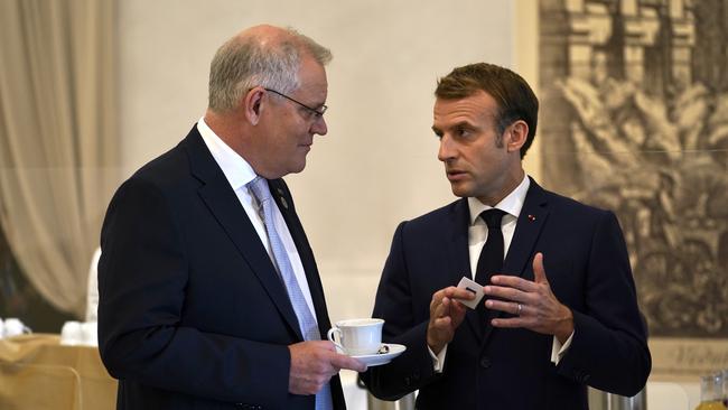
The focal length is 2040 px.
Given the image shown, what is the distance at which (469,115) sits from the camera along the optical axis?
487 centimetres

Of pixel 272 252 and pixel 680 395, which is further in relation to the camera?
pixel 680 395

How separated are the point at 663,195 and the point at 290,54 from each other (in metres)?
5.87

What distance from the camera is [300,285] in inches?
174

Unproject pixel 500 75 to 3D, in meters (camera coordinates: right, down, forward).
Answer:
(0.33, -0.32, 4.98)

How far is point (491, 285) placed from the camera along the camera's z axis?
4.60 m

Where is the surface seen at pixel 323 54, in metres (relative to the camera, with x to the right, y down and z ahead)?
(-0.09, -0.33, 4.45)

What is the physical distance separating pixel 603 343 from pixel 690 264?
5.46 metres

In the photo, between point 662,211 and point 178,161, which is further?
point 662,211

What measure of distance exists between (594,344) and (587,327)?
0.14 ft

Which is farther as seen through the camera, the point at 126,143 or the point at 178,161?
the point at 126,143

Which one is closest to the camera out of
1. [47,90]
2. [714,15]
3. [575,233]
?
[575,233]

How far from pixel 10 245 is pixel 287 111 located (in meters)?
7.87

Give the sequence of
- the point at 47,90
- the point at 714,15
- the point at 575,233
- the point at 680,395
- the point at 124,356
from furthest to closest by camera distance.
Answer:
1. the point at 47,90
2. the point at 714,15
3. the point at 680,395
4. the point at 575,233
5. the point at 124,356

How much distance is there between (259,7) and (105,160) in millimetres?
1343

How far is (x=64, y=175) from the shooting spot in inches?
480

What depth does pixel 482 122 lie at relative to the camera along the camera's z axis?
4867 millimetres

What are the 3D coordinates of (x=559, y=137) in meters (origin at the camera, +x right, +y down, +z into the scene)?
(0.99, -0.34, 10.34)

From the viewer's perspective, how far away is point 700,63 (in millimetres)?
9750

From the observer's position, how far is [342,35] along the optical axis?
39.5 ft

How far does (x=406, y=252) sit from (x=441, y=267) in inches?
8.0

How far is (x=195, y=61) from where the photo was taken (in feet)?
41.1

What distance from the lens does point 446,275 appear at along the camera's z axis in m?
4.79
